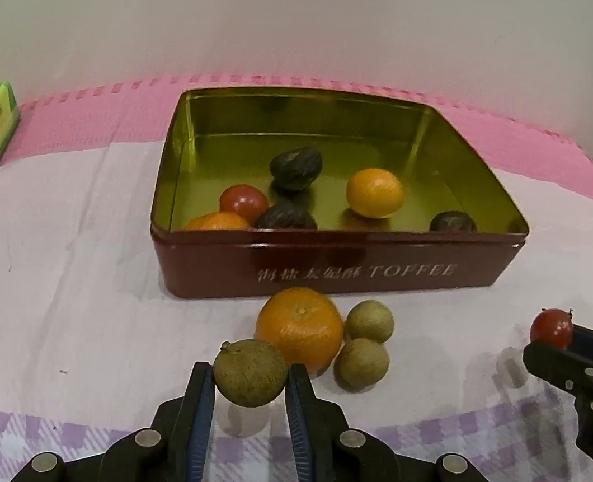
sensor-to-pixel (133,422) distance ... 13.3 centimeters.
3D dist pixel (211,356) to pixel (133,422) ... 5.3 centimeters.
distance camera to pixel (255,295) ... 19.1 centimeters.
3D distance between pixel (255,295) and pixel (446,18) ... 44.7 centimeters.
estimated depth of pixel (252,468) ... 13.0 centimeters.
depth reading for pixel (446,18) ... 36.8 centimeters.
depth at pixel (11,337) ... 14.7 centimeters.
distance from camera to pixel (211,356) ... 16.5 centimeters.
